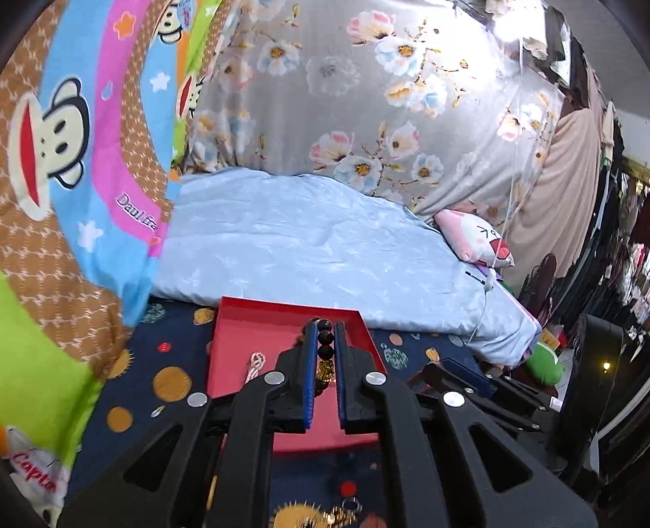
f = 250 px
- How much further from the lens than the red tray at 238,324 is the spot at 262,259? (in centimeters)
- About 13 cm further away.
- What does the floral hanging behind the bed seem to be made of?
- It seems to be made of fabric.
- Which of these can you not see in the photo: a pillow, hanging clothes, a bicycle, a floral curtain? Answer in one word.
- Bicycle
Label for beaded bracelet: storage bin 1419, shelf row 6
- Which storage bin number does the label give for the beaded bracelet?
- The label gives storage bin 1419.
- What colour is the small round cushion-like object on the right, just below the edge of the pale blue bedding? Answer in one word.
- Green
